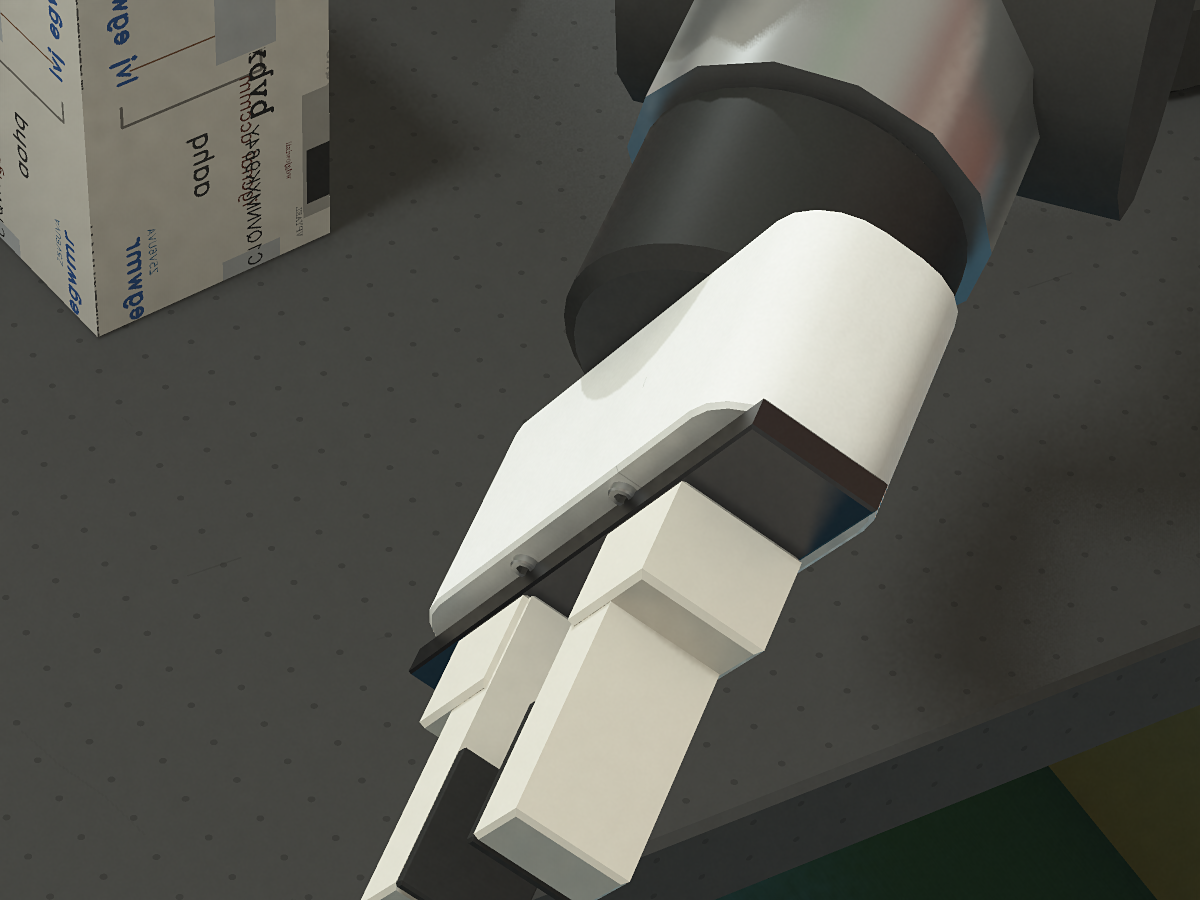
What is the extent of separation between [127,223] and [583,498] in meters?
0.336

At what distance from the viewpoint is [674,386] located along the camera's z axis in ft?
1.891

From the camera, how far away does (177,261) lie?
36.11 inches

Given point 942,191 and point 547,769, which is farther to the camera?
point 942,191

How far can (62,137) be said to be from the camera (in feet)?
2.892

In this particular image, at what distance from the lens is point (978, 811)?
1869mm

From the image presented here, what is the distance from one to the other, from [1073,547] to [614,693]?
0.343 metres

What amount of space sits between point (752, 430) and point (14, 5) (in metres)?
0.379

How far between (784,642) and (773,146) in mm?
258

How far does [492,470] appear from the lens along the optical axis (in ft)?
2.915

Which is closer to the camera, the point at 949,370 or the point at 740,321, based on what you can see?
the point at 740,321

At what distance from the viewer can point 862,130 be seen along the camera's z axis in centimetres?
61.7

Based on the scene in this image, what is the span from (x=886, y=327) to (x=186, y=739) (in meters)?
0.301

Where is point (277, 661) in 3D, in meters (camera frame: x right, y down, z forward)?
(-0.074, 0.048, 0.840)

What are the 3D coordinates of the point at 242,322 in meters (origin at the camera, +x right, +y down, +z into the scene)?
(-0.090, -0.032, 0.923)

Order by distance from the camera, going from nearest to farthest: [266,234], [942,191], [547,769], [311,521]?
[547,769]
[942,191]
[311,521]
[266,234]

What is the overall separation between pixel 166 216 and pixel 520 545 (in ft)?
1.056

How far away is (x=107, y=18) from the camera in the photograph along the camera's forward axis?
85.2 cm

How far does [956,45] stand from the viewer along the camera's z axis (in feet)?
2.064

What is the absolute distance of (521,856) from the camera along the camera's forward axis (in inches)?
21.59

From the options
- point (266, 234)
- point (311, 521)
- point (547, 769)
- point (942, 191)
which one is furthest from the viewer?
point (266, 234)

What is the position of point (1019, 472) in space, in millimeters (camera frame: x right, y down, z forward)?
(102, 5, 897)
